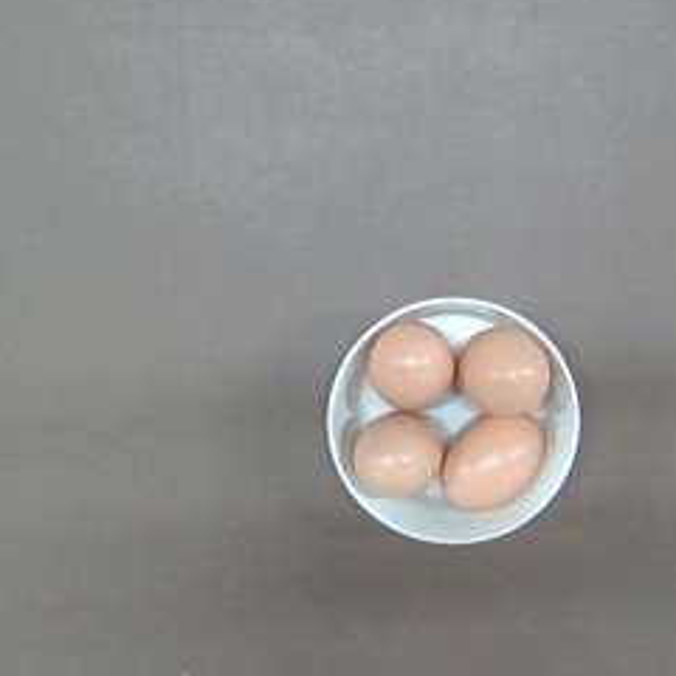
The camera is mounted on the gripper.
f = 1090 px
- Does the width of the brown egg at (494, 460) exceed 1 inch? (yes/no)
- yes
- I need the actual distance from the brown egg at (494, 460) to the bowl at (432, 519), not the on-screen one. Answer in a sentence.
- Measured in 3D, the distance from the brown egg at (494, 460) to the bowl at (432, 519) is 1.9 inches.
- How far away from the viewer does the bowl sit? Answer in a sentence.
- The bowl sits 21.0 inches from the camera.
